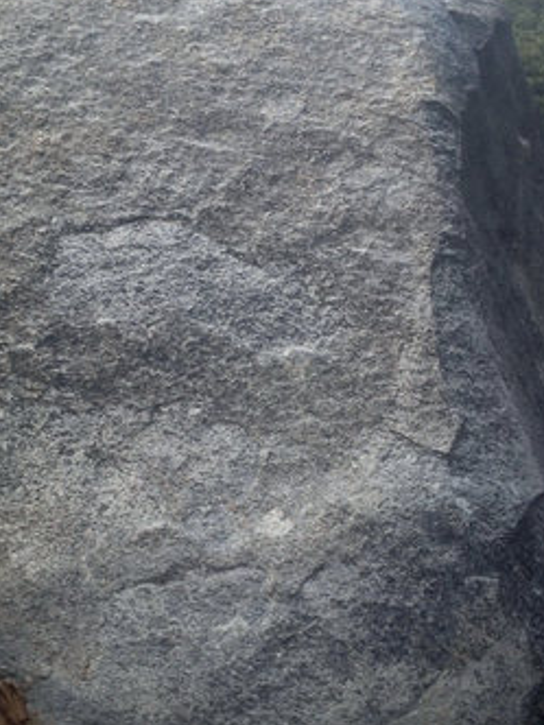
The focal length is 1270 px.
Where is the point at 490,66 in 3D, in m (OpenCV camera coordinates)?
(0.91, -1.23, 5.33)

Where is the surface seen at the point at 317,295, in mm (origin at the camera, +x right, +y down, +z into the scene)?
(151, -219, 4188)

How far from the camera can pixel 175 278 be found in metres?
4.15

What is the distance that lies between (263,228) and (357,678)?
1.51 metres

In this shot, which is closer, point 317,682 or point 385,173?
point 317,682

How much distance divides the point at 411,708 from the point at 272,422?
96 cm

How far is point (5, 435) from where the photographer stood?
3.88 meters

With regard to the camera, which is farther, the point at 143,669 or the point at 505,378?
the point at 505,378

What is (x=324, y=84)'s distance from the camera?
4.62m

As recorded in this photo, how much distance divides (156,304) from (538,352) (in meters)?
1.65

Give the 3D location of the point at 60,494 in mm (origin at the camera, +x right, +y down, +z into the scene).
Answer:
(-639, 399, 3824)

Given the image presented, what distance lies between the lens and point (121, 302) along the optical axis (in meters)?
4.08

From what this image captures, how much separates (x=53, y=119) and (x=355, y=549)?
5.92ft

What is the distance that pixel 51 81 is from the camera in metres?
4.44

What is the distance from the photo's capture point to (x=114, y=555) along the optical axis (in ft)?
12.4

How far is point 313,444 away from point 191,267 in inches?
28.4

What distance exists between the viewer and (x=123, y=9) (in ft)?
15.4

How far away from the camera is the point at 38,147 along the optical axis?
4293 millimetres

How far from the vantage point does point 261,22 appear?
4744 millimetres

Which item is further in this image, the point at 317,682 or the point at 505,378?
the point at 505,378

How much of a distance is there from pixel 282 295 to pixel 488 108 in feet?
5.08
